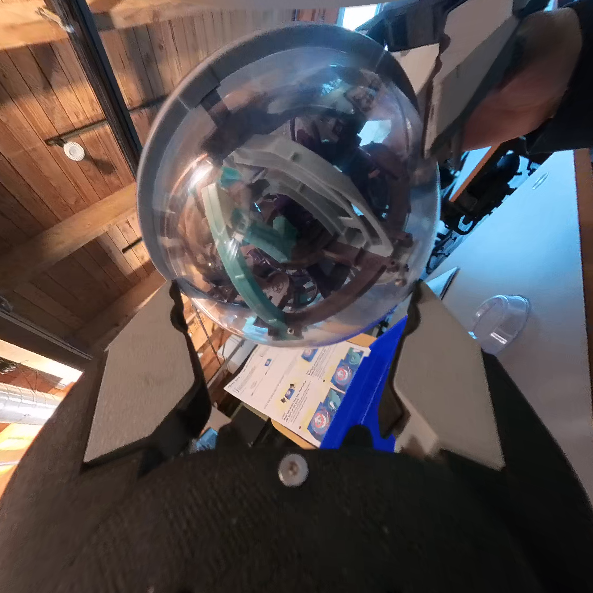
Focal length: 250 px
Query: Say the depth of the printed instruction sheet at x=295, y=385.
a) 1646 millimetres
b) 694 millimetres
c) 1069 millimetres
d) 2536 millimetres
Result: b) 694 millimetres
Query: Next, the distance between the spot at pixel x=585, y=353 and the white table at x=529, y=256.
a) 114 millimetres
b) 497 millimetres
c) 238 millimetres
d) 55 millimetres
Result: c) 238 millimetres
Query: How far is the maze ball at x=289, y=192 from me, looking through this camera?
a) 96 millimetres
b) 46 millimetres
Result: a) 96 millimetres
